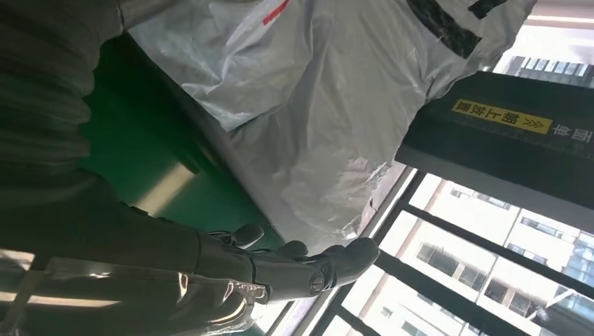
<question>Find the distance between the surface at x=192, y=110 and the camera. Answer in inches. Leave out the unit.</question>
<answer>9.3</answer>
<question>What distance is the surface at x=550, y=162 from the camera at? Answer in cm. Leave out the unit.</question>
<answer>27.8</answer>
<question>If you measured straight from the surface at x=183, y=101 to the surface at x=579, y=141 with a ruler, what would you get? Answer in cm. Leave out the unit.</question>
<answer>35.6</answer>
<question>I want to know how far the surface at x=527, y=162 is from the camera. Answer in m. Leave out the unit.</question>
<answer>0.284</answer>
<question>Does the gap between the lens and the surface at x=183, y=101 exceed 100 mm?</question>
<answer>Yes.</answer>
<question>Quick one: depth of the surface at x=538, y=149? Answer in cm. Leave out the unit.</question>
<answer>28.8</answer>
